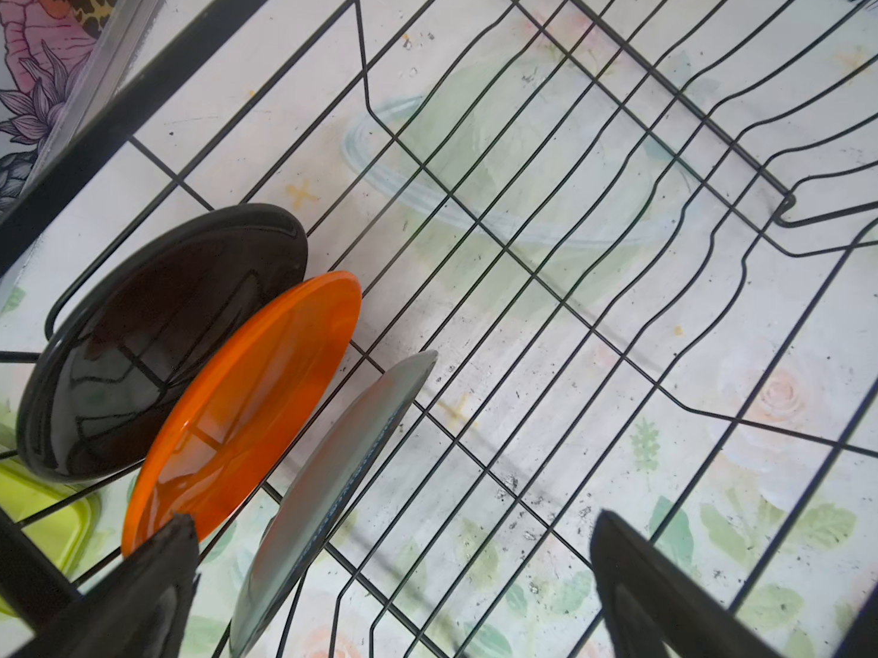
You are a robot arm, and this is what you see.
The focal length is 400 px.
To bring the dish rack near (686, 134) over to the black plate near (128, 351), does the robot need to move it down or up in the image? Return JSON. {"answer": "down"}
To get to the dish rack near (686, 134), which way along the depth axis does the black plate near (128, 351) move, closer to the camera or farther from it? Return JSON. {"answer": "farther"}
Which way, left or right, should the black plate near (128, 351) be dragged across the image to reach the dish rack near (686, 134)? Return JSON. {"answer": "right"}
